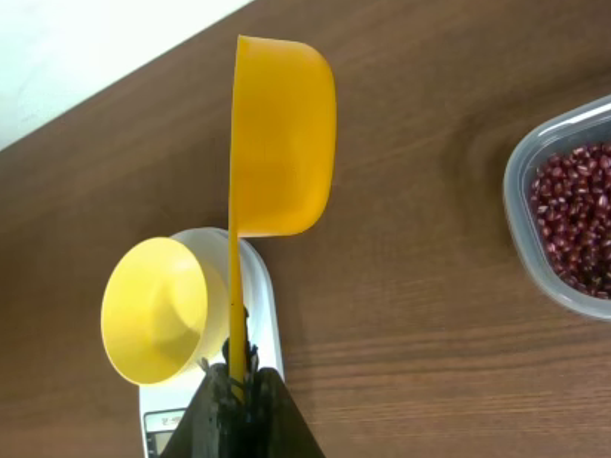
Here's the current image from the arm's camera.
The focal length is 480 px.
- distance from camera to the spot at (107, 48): 56.2 cm.
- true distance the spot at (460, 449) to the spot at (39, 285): 52.3 cm.
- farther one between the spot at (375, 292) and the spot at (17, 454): The spot at (17, 454).
